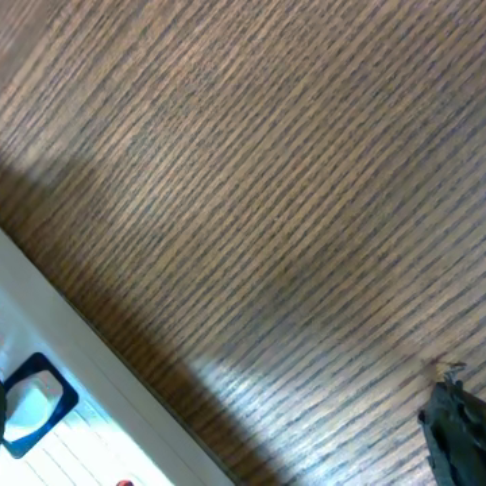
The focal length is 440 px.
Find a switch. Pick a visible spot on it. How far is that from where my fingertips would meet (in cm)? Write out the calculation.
Where the fingertips would meet: at (214, 402), depth: about 9.5 cm
Switch: at (35, 393), depth: about 10.1 cm
Forward = object depth - fingertip depth = 10.1 - 9.5 = 0.6 cm
Right of the fingertips: about -4.1 cm
Down from the fingertips: about 0.0 cm
Distance = sqrt(forward^2 + right^2 + down^2) = sqrt(0.6^2 + (-4.1)^2 + 0.0^2) = 4.1 cm
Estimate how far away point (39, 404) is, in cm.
10.0
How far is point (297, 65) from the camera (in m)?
0.10
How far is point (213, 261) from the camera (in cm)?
10.8
